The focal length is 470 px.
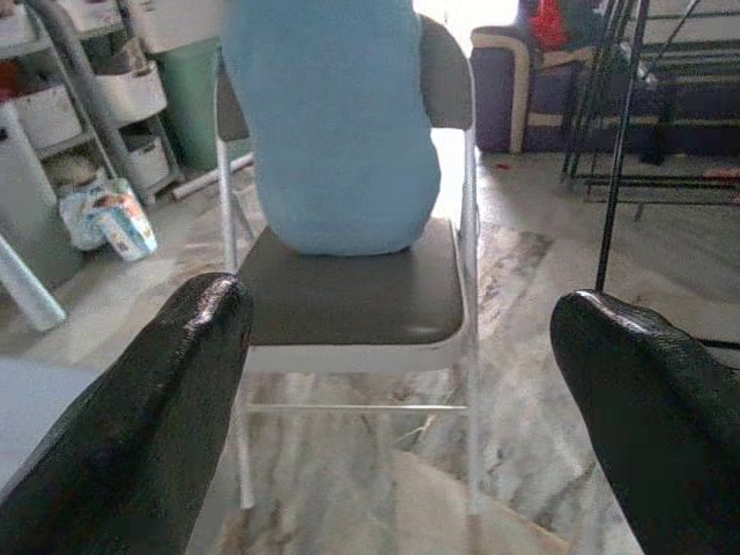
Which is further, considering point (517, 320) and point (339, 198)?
point (517, 320)

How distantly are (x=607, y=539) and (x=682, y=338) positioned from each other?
33.24 inches

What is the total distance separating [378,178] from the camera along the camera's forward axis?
672 mm

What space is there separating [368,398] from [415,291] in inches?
16.56

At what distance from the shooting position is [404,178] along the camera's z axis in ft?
2.206

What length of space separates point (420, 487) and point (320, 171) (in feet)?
1.890

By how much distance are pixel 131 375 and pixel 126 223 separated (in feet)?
5.270

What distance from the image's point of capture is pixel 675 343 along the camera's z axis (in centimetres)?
7.2

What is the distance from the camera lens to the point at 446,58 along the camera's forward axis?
27.28 inches

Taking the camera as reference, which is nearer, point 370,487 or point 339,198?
point 339,198

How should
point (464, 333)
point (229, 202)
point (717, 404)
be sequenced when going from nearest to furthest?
1. point (717, 404)
2. point (464, 333)
3. point (229, 202)

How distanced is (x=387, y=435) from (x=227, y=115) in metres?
0.650

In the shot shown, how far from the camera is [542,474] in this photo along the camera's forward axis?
0.834 m

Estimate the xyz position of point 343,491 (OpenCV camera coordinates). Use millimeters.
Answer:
(-53, 393, 843)

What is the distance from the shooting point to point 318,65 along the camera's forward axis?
0.632 m

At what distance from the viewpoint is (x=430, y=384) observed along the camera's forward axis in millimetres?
1014

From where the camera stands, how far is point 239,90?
662mm

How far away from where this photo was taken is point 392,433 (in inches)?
36.54

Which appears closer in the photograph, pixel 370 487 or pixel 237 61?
pixel 237 61

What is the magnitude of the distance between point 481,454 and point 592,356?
0.868m

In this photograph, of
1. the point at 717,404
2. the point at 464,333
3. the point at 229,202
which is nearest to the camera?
the point at 717,404

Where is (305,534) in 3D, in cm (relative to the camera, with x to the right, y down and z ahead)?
(-11.5, 44.2, 79.2)

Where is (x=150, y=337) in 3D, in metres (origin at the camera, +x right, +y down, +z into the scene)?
(-0.035, 0.010, 0.073)
